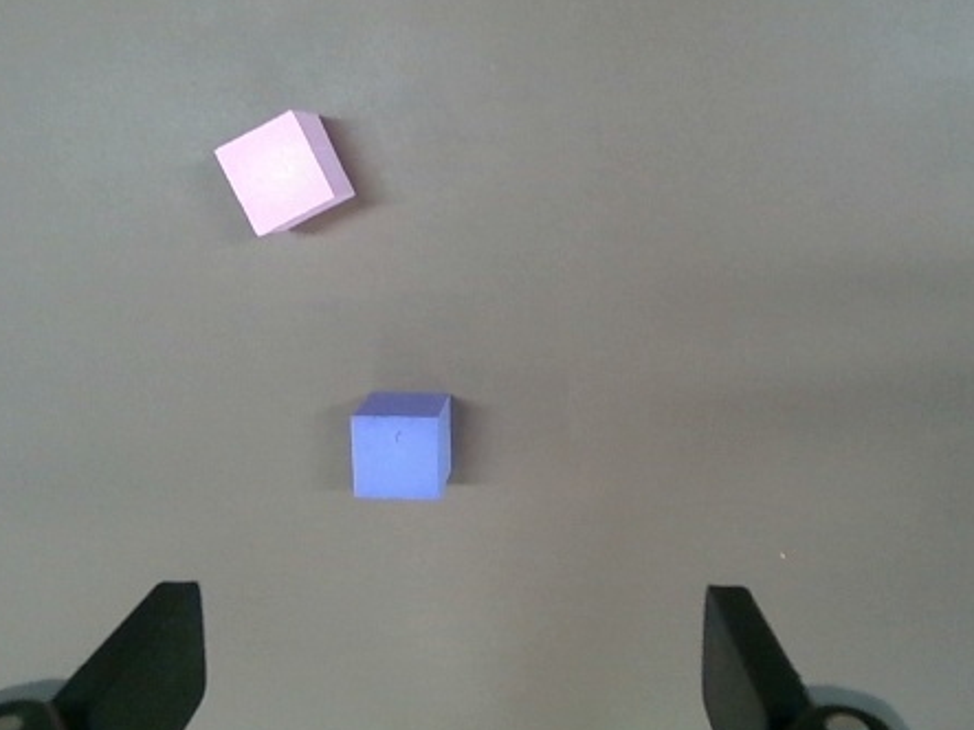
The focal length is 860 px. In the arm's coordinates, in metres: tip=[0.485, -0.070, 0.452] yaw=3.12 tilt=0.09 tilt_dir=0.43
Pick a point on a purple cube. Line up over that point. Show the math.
Purple cube: pixel (401, 445)
Going straight down, the gripper lands at: (541, 318)
Error right in the image ~ -0.094 m
Error up in the image ~ -0.078 m
Image right, in the arm's axes = (cos(yaw), sin(yaw)) = (cos(3.12), sin(3.12)) = (-1.000, 0.022)
Image up, in the arm's axes = (-sin(yaw), cos(yaw)) = (-0.022, -1.000)
Move = error right * image right + error up * image up = -0.094 * (-1.000, 0.022) + (-0.078) * (-0.022, -1.000) = (0.096, 0.076) m
Goal = tip + move = (0.485, -0.070) + (0.096, 0.076) = (0.581, 0.006) m
Length of the move = sqrt(0.096**2 + 0.076**2) = 0.122 m
Lined up already (within 0.02 m)? 0.122 >= 0.02, so no
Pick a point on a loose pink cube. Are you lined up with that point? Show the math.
Loose pink cube: pixel (282, 170)
Going straight down, the gripper lands at: (541, 318)
Error right in the image ~ -0.166 m
Error up in the image ~ 0.108 m
Image right, in the arm's axes = (cos(yaw), sin(yaw)) = (cos(3.12), sin(3.12)) = (-1.000, 0.022)
Image up, in the arm's axes = (-sin(yaw), cos(yaw)) = (-0.022, -1.000)
Move = error right * image right + error up * image up = -0.166 * (-1.000, 0.022) + 0.108 * (-0.022, -1.000) = (0.164, -0.112) m
Goal = tip + move = (0.485, -0.070) + (0.164, -0.112) = (0.649, -0.182) m
Length of the move = sqrt(0.164**2 + (-0.112)**2) = 0.199 m
Lined up (within 0.02 m)? 0.199 >= 0.02, so no
